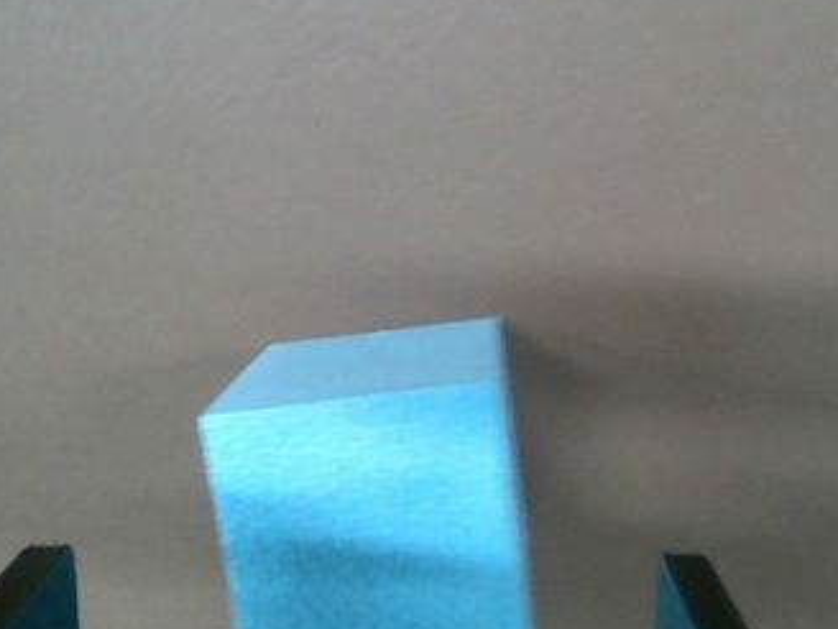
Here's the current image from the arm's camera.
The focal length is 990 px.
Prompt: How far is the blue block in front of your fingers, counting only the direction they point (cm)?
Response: 2.0cm

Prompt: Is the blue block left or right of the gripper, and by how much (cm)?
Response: left by 0.3cm

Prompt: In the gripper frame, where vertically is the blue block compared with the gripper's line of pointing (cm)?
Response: up by 0.9cm

